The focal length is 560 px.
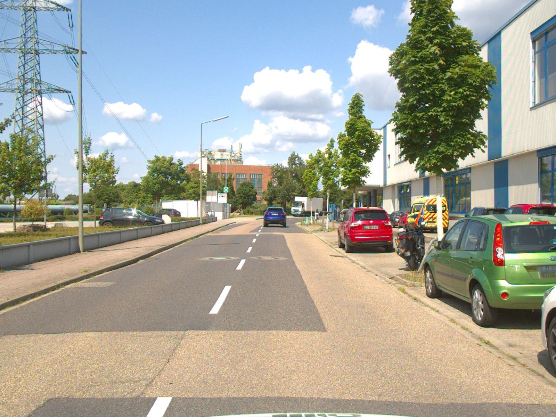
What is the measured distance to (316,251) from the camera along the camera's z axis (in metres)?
22.4

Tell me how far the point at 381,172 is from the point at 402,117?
2139 inches

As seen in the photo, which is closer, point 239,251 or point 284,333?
point 284,333

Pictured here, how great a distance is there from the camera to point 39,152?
22.5 meters

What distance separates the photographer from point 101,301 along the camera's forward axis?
31.9ft

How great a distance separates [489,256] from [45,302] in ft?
24.2

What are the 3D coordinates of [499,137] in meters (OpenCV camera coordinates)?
(11.85, -3.60, 29.75)

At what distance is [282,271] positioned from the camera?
14.4m

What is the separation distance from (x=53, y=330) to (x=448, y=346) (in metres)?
4.98

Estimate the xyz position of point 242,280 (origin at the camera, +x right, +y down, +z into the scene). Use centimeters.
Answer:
(-78, 151, 1237)

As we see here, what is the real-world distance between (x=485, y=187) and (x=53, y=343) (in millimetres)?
30176

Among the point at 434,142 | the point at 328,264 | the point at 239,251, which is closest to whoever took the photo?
the point at 434,142

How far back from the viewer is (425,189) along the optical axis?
4665 cm

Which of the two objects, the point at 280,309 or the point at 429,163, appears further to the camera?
the point at 429,163

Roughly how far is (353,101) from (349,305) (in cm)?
1819

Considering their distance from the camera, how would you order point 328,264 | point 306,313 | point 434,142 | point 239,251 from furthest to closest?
point 239,251, point 328,264, point 434,142, point 306,313

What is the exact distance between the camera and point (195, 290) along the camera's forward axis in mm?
10910

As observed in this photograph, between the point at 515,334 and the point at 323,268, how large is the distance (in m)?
8.61

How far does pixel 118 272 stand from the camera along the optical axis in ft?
48.3

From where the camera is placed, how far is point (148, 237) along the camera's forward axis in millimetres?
29190

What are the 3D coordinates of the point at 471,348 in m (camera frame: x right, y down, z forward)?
(2.23, 1.54, 6.45)

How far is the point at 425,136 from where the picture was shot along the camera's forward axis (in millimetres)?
12266

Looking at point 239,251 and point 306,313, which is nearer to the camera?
point 306,313
